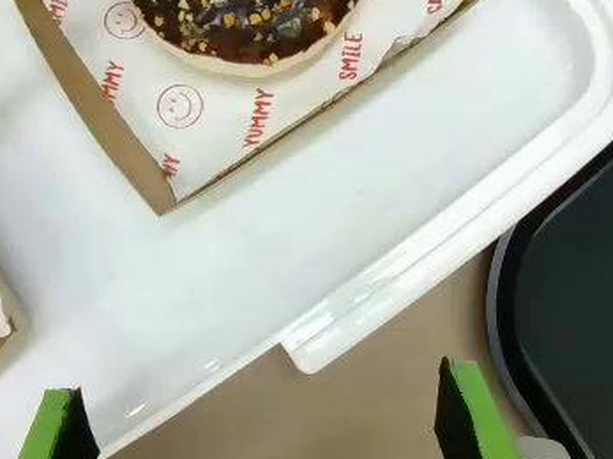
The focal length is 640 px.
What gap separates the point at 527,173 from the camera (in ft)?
0.722

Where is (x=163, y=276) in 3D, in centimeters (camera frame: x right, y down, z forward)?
(-5.4, 1.8, 23.9)

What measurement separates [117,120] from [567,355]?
7.72 inches

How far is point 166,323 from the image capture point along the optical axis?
0.238 m

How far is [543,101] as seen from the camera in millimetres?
237

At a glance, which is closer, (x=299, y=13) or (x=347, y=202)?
(x=299, y=13)

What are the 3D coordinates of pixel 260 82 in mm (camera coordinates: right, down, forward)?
(-17, -57, 241)

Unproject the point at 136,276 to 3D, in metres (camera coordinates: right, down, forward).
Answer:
(-0.065, 0.018, 0.240)

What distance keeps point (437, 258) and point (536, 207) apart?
5.3 centimetres

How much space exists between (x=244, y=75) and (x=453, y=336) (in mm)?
126

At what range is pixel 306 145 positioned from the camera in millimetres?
240

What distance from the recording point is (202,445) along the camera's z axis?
0.788 feet

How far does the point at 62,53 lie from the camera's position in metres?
0.227

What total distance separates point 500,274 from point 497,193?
3.2cm

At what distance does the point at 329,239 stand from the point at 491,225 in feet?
0.196

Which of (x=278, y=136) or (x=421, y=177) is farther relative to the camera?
(x=421, y=177)

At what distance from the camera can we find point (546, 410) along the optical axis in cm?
23.6

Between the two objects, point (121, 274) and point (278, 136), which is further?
point (121, 274)

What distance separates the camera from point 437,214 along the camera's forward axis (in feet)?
0.773

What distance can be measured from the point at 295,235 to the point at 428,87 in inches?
3.00

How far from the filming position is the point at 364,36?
0.239 metres
